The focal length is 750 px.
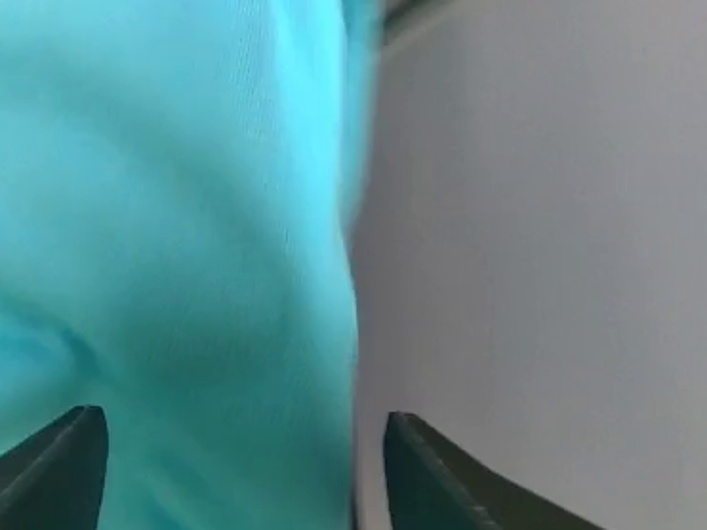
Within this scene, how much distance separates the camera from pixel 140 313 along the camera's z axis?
0.531 feet

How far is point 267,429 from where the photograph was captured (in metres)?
0.159

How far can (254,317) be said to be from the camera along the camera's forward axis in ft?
0.522

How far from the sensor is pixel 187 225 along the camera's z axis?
161 millimetres

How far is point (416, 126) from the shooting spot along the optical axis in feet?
0.833

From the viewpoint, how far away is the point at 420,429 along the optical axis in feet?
0.419

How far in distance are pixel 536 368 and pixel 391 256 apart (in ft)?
0.232

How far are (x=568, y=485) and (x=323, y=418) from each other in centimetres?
9.2

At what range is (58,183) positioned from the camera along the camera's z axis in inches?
6.37

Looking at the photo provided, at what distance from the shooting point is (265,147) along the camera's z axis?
15.7 centimetres

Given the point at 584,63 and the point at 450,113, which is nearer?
the point at 584,63

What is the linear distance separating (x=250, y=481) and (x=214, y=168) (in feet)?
0.225

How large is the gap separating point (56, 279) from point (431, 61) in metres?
0.141

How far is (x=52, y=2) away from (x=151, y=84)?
28 mm

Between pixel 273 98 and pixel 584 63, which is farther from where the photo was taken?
pixel 584 63

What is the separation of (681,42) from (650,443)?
9.4 cm

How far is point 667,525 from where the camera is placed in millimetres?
190

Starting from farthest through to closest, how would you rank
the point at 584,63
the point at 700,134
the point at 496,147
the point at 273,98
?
1. the point at 496,147
2. the point at 584,63
3. the point at 700,134
4. the point at 273,98

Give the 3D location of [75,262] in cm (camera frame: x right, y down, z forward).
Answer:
(-6.2, -0.1, 16.1)

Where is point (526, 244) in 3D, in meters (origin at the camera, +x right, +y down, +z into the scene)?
(0.048, -0.005, 0.220)

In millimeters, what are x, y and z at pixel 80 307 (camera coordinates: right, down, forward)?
(-61, 9, 162)

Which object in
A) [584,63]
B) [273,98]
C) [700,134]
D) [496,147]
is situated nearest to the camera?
[273,98]

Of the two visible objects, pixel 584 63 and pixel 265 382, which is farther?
pixel 584 63
